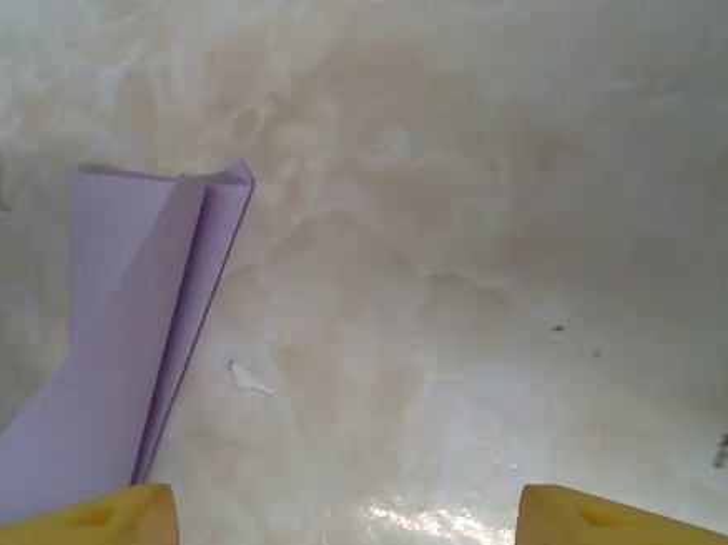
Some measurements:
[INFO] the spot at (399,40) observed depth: 14.1 centimetres
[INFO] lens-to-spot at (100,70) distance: 20.6 centimetres
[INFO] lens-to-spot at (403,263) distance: 14.4 centimetres
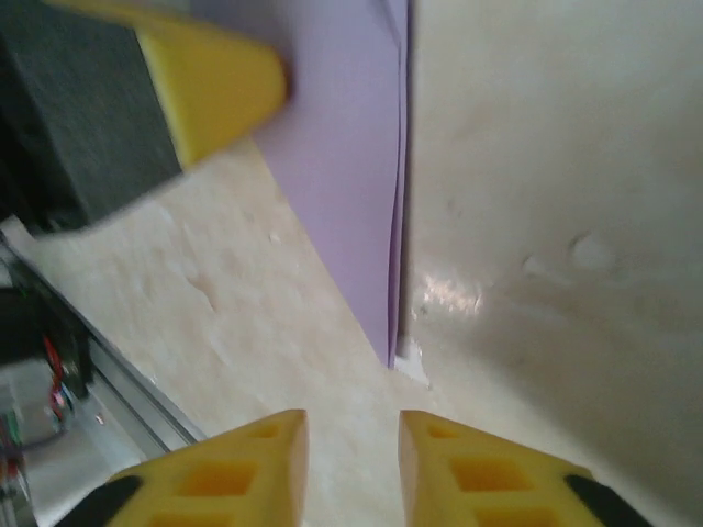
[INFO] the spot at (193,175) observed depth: 18.2 centimetres
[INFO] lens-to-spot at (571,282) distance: 9.0 centimetres
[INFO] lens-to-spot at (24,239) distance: 42.1 centimetres
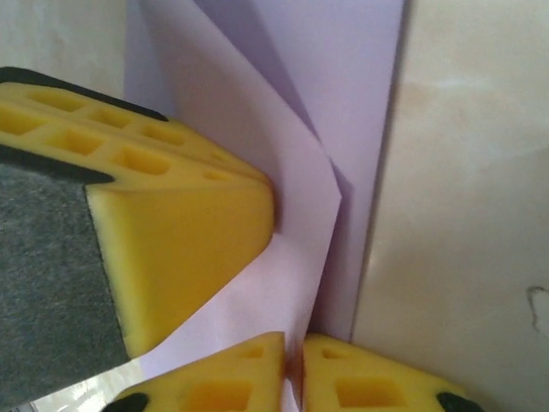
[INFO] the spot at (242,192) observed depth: 8.1 centimetres
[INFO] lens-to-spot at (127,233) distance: 6.5 centimetres
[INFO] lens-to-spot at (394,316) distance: 7.7 centimetres
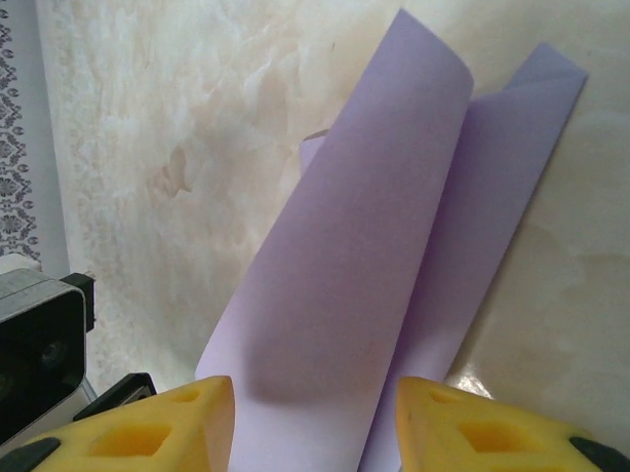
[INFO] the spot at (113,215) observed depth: 36.7 centimetres
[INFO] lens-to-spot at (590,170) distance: 7.3 centimetres
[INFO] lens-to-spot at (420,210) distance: 8.1 centimetres
